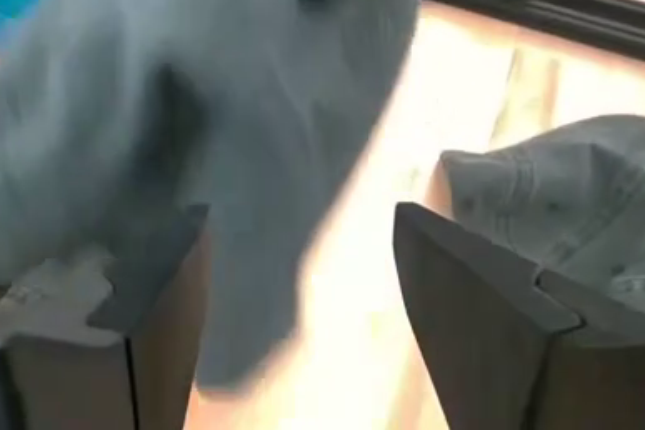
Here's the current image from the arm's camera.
* **the hat at <605, 199> distance from fingertips:** 0.360 meters
